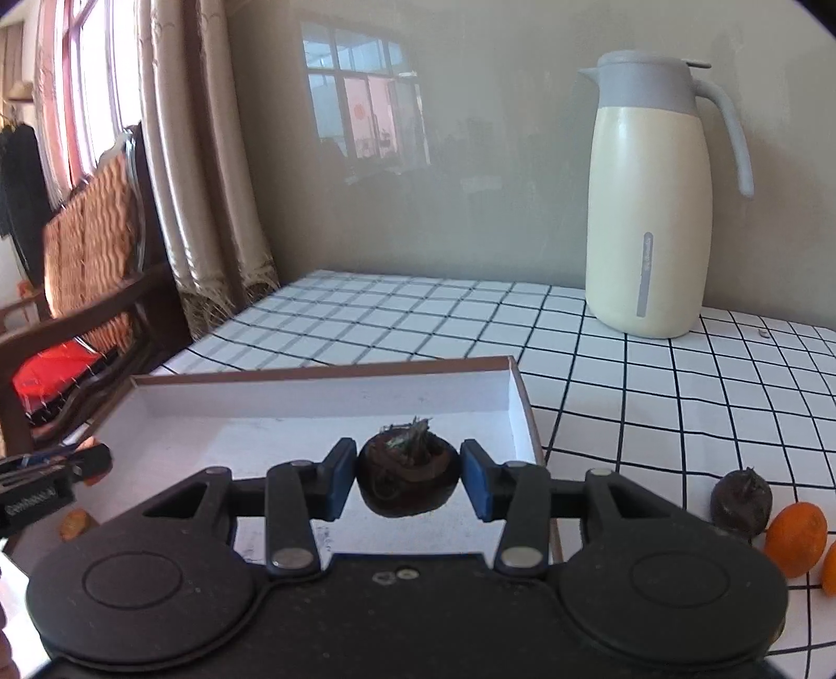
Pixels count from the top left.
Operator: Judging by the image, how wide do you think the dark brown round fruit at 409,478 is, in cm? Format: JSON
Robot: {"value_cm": 3.4}
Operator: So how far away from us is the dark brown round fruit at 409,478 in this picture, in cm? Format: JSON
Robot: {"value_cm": 11.7}
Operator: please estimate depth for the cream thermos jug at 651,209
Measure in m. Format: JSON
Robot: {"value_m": 0.270}
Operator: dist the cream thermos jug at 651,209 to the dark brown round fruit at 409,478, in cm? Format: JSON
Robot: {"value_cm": 30.3}
